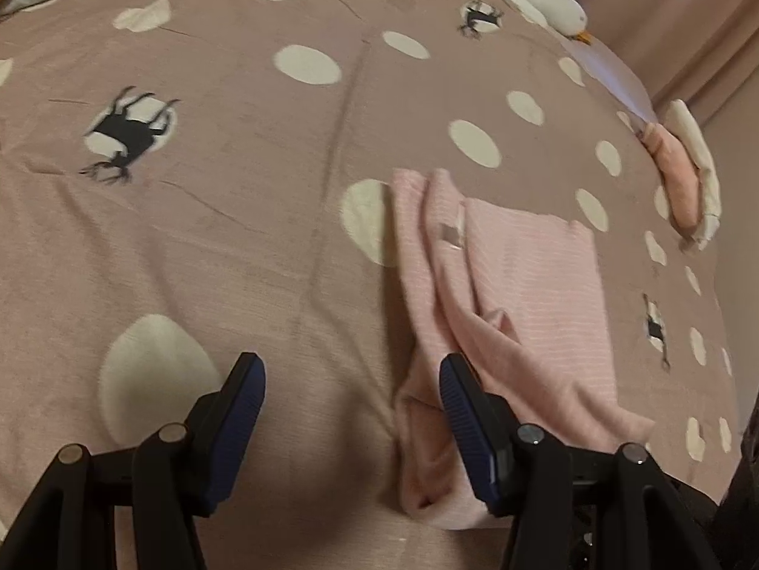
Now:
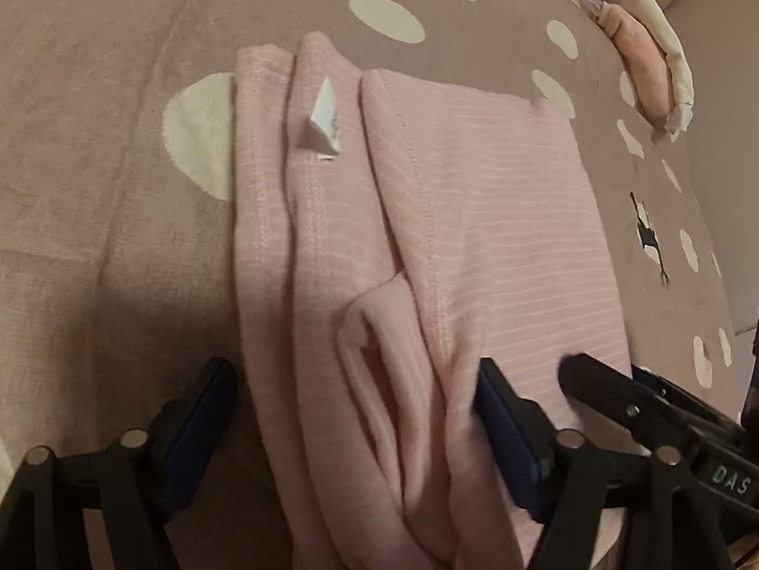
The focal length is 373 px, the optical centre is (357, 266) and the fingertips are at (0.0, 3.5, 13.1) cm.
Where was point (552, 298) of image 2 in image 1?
[567, 351]
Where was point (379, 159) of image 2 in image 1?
[471, 255]
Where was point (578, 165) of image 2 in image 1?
[594, 269]
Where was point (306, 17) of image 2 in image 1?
[422, 140]
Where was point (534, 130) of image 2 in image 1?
[566, 243]
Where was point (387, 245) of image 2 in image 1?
[474, 307]
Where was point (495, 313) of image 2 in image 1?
[530, 357]
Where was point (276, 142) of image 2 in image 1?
[419, 235]
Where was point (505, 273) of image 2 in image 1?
[536, 333]
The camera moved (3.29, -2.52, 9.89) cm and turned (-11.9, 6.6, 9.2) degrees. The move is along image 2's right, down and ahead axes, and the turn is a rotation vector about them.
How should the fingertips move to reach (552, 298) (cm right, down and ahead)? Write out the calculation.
Same point in image 1: (567, 351)
Lens distortion: too large to triangulate
Depth ≈ 14.7 cm
Right of the camera ≈ 8.6 cm
Down from the camera ≈ 1.4 cm
From the fingertips = (right, down, depth) − fingertips = (8.6, 1.4, 14.7) − (0.0, 3.5, 13.1) = (8.6, -2.1, 1.6) cm
Would the fingertips close on that exact spot? no
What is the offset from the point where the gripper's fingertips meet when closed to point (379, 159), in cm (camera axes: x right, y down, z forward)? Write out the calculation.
Same point in image 1: (471, 255)
Lens distortion: too large to triangulate
Depth ≈ 13.4 cm
Right of the camera ≈ 0.8 cm
Down from the camera ≈ -4.0 cm
From the fingertips = (right, down, depth) − fingertips = (0.8, -4.0, 13.4) − (0.0, 3.5, 13.1) = (0.8, -7.5, 0.3) cm
Would the fingertips close on that exact spot? no
